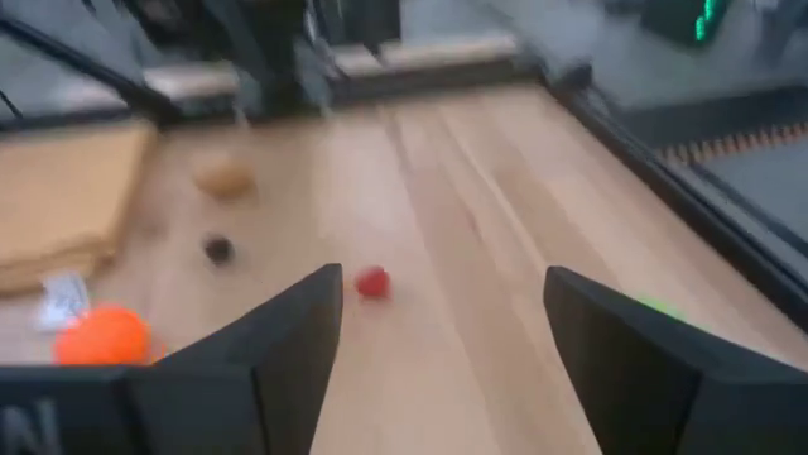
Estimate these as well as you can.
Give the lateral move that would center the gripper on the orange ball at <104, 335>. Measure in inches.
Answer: 8.4 in to the left.
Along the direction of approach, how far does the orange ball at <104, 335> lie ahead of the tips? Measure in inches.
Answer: Approx. 5.2 in.
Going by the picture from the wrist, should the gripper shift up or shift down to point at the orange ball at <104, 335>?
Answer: Down.
